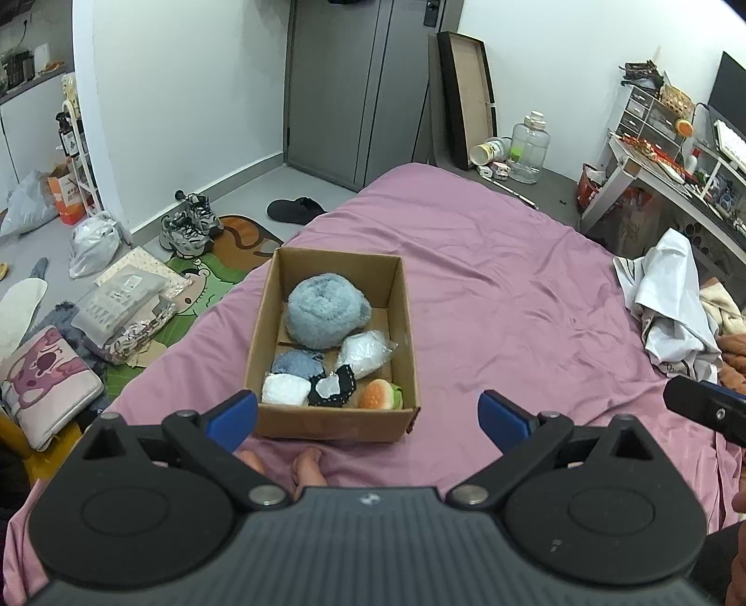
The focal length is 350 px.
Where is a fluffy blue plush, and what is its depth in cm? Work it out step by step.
Pixel: (327, 308)
Opposite edges: (290, 335), (355, 287)
Size in pixels = sqrt((355 - 290)^2 + (335 - 287)^2) = 81 px
True size ≈ 9.4 cm
Depth = focal length * true size / size in pixels = 350 * 9.4 / 81 = 40.6 cm
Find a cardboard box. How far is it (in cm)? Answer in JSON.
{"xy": [376, 274], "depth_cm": 42.5}
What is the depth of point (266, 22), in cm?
104.7
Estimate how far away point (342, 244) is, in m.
0.546
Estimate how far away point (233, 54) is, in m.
1.041
